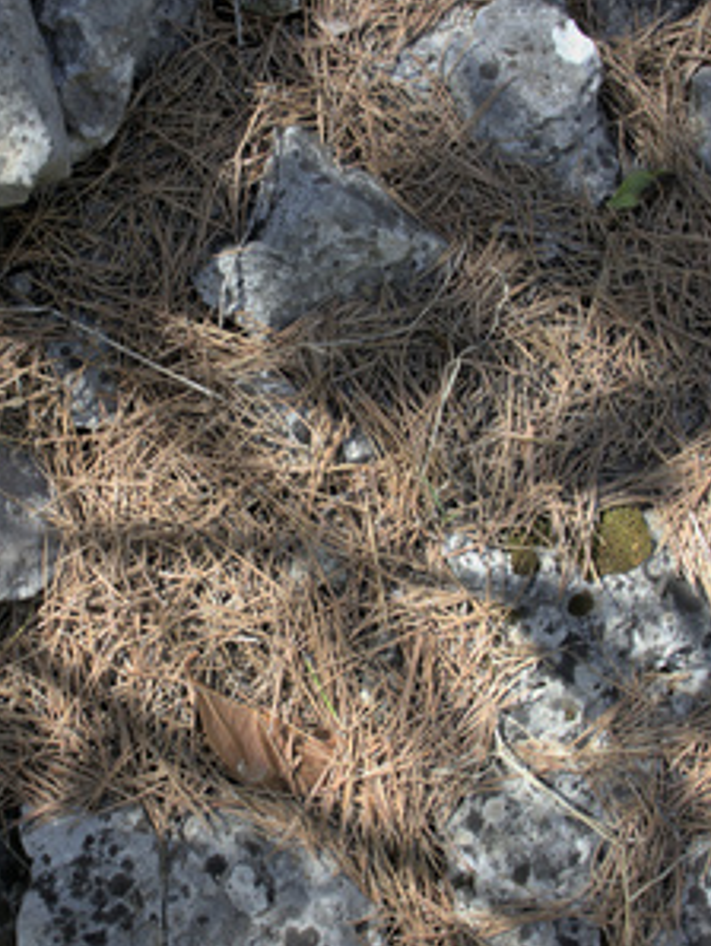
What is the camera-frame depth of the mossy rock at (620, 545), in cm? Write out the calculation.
Opposite edges: (624, 506), (623, 572)
Real size parallel to the image plane ≈ 3.9 cm
Apparent size = sqrt((624 - 623)^2 + (572 - 506)^2) = 66 px
Focal length ≈ 1190 px
Depth = focal length * real size / apparent size = 1190 * 3.9 / 66 = 70.3 cm
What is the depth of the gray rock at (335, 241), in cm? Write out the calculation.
Opposite edges: (274, 141), (440, 258)
Real size parallel to the image plane ≈ 12.2 cm
Apparent size = sqrt((440 - 274)^2 + (258 - 141)^2) = 203 px
Depth = focal length * real size / apparent size = 1190 * 12.2 / 203 = 71.5 cm
